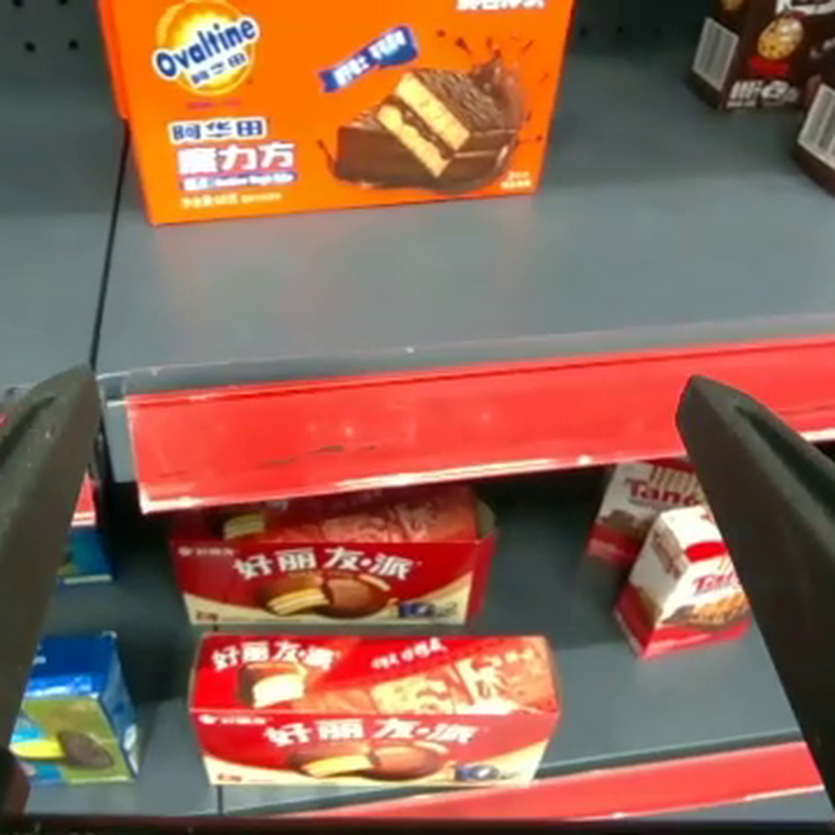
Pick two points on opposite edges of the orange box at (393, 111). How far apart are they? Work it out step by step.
Physical size ≈ 16.2 cm
Endpoints: (121, 111), (553, 111)
Size in pixels = 553 − 121 = 432 px
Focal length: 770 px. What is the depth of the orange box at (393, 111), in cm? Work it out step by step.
Distance = focal length × physical size ÷ size in pixels = 770 × 16.2 ÷ 432 = 28.9 cm
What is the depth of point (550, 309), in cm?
26.3
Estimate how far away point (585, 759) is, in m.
0.507
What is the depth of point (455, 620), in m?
0.572
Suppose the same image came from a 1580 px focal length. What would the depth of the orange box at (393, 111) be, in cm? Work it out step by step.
Distance = focal length × physical size ÷ size in pixels = 1580 × 16.2 ÷ 432 = 59.2 cm
